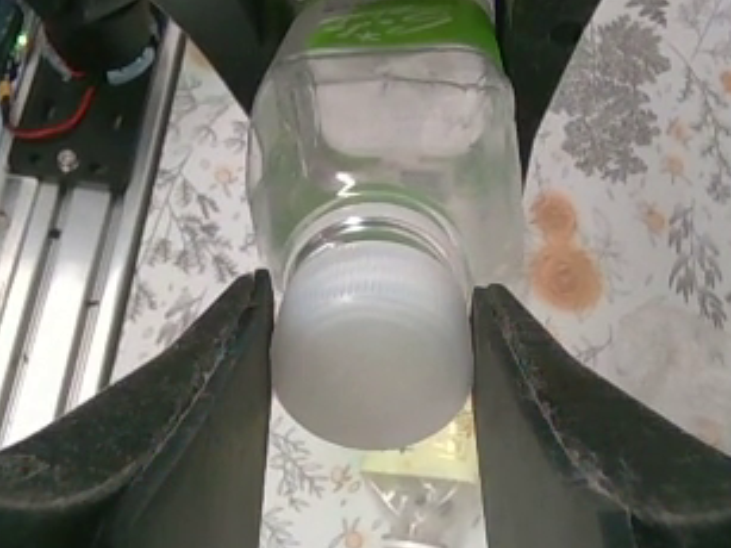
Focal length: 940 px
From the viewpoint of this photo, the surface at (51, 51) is 56.7 centimeters away.
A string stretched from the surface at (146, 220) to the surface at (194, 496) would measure 48.7 centimeters.
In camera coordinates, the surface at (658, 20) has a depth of 67.3 centimeters.
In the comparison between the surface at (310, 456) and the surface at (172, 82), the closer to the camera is the surface at (310, 456).
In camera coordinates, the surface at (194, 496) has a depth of 8.7 centimeters.
